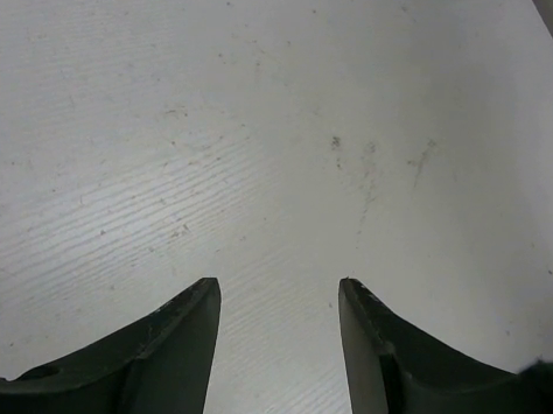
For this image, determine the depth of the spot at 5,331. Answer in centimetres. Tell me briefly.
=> Relative to the camera, the spot at 5,331 sits at a depth of 20.2 cm.
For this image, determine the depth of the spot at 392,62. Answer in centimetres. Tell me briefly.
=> Relative to the camera, the spot at 392,62 sits at a depth of 38.3 cm.
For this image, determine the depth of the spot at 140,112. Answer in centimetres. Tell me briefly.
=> Relative to the camera, the spot at 140,112 sits at a depth of 26.7 cm.
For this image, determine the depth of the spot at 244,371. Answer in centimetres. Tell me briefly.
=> Relative to the camera, the spot at 244,371 sits at a depth of 24.7 cm.
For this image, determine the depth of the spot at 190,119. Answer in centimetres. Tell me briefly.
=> Relative to the camera, the spot at 190,119 sits at a depth of 28.0 cm.
